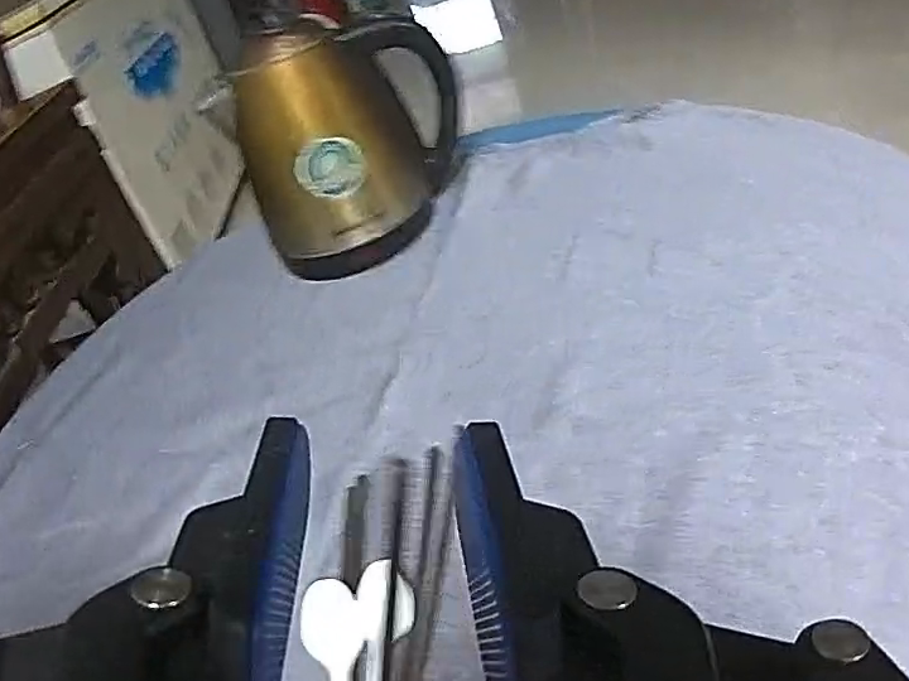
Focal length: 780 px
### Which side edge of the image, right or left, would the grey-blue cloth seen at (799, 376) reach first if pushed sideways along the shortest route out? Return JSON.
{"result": "right"}

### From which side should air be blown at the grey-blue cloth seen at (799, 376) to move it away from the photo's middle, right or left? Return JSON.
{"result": "left"}

